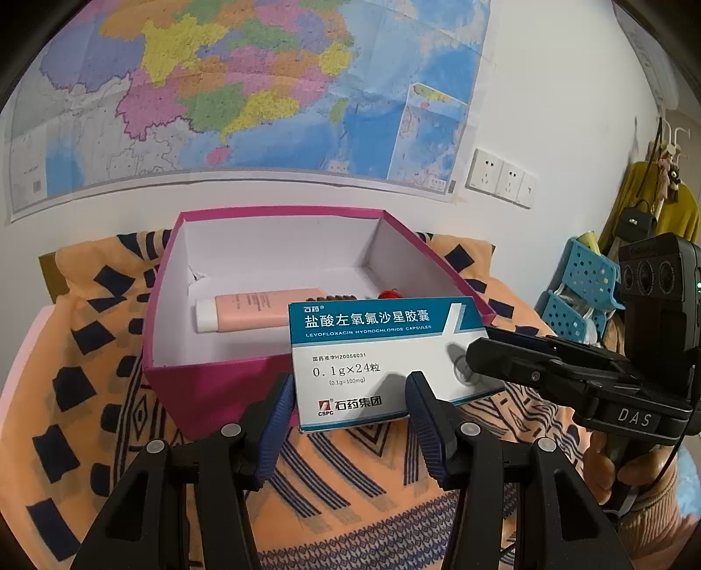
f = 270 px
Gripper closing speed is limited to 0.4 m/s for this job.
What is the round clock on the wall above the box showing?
It's a map, not a clock.
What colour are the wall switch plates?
White
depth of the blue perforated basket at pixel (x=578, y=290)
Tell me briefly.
Looks like 0.698 m.
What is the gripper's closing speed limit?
The gripper's closing speed limit is 0.4 m/s.
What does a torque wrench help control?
How tightly a bolt is turned
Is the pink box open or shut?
The pink box is open.
